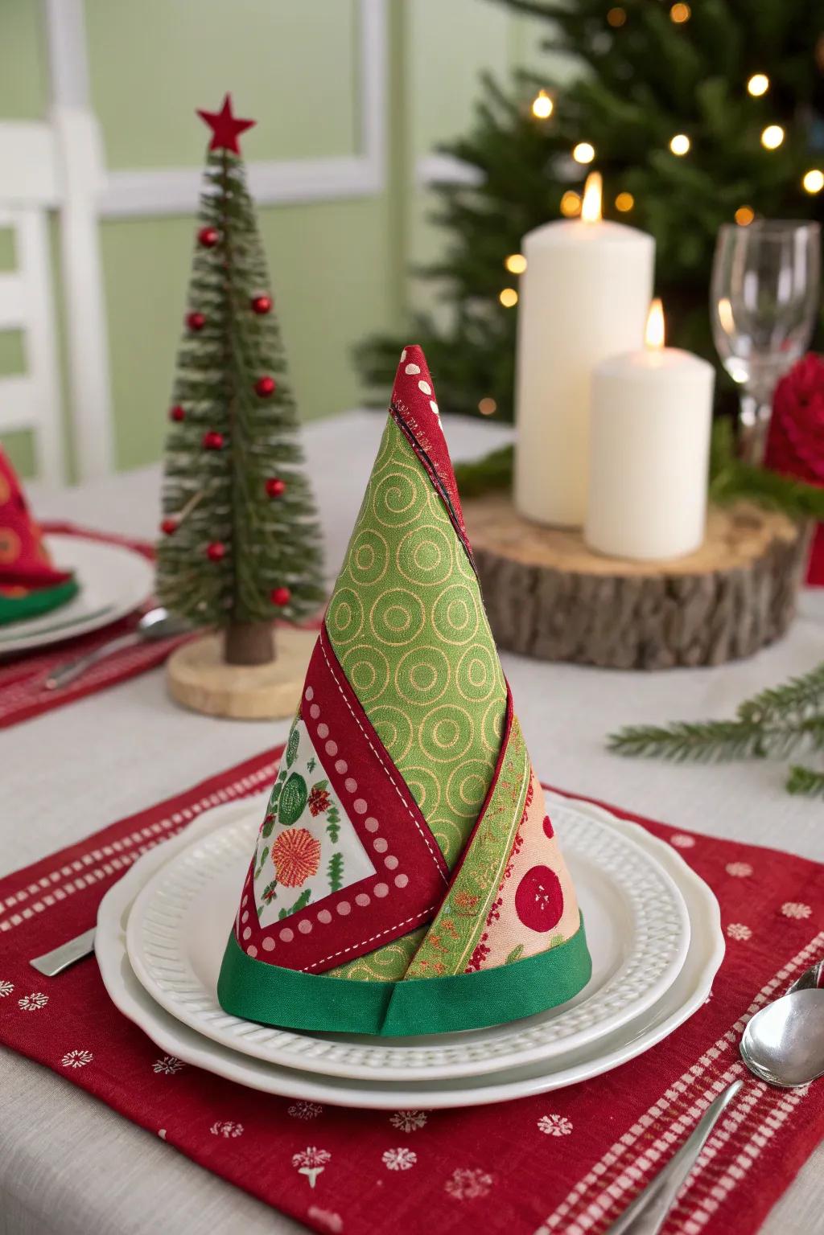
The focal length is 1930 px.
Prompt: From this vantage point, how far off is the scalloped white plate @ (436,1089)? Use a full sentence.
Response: Along the camera's viewing axis, the scalloped white plate @ (436,1089) is 65.8 cm out.

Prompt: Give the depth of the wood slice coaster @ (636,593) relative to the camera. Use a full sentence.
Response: Seen from the camera, the wood slice coaster @ (636,593) lies at a depth of 106.2 cm.

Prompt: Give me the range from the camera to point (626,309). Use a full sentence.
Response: The depth of point (626,309) is 111.3 cm.

